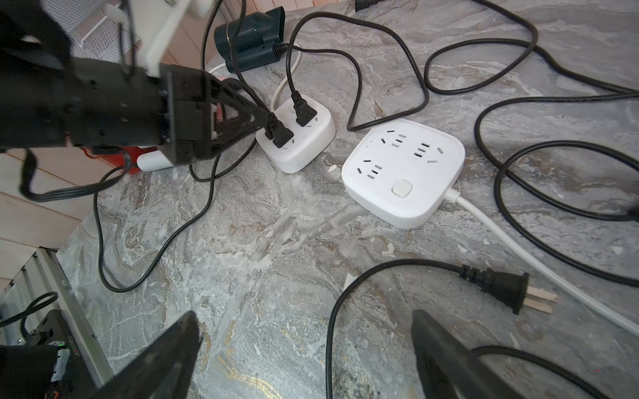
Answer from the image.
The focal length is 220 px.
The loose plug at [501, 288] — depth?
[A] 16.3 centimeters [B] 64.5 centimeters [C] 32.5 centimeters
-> A
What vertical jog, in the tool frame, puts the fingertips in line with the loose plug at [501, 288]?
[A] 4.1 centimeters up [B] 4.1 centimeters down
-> B
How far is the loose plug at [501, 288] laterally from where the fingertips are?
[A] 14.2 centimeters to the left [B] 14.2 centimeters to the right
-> B
